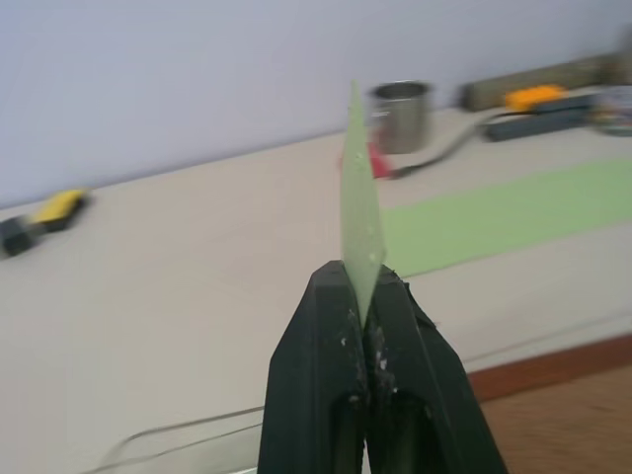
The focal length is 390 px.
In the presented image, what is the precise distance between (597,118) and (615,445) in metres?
0.424

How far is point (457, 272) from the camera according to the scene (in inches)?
12.59

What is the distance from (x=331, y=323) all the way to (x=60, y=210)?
1.791 ft

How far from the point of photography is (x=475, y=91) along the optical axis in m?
0.573

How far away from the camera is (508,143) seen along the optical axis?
48.5 centimetres

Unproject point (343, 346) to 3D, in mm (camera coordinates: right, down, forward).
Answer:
(4, 17, 62)

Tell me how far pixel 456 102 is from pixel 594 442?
1.818 feet

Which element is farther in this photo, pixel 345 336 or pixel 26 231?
pixel 26 231

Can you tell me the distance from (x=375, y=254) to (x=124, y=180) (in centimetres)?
60.2

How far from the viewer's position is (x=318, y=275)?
0.253ft

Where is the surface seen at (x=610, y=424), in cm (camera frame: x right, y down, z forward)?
(15.1, 9.4, 19.7)

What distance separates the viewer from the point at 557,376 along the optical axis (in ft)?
0.722

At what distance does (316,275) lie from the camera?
0.077 meters

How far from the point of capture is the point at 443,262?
0.331 meters

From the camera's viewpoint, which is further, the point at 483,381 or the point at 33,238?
the point at 33,238

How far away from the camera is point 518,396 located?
216mm

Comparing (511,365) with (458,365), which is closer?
(458,365)

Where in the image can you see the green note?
[361,187]
